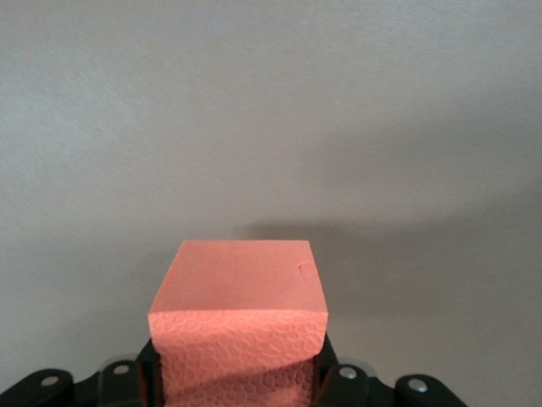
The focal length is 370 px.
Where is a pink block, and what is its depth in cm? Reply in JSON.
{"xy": [238, 314], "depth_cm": 12.5}
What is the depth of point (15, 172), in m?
0.219
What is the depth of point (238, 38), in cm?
20.0
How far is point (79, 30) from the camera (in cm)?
20.0
